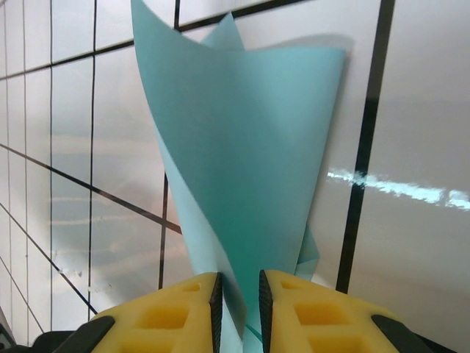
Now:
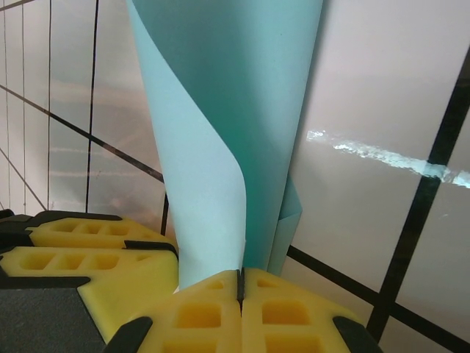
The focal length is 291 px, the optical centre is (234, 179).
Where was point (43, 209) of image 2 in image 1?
[46, 258]
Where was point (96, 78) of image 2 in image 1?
[94, 132]
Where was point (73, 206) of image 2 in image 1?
[76, 254]
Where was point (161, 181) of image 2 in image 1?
[158, 221]
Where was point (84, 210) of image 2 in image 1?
[87, 257]
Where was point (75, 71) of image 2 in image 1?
[74, 127]
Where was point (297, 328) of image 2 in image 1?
on the gripper
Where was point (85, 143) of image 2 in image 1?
[86, 193]
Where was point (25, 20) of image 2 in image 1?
[27, 85]
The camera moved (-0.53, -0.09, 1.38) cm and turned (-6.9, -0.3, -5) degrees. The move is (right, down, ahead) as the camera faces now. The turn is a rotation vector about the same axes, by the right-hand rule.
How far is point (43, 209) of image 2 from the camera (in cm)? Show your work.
Same point in image 1: (46, 258)
Lens distortion: small
With the camera's turn undone = (46, 258) rotated by (6.9, 0.3, 5) degrees = (48, 205)
Shift in x = 48 − 43 = 5 px, too small to triangulate
Estimated depth ≈ 30.4 cm
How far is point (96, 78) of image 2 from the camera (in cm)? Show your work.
Same point in image 1: (94, 132)
Lens distortion: small
With the camera's turn undone = (94, 132) rotated by (6.9, 0.3, 5) degrees = (98, 83)
Shift in y = 83 − 78 = 5 px, too small to triangulate
Estimated depth ≈ 18.8 cm
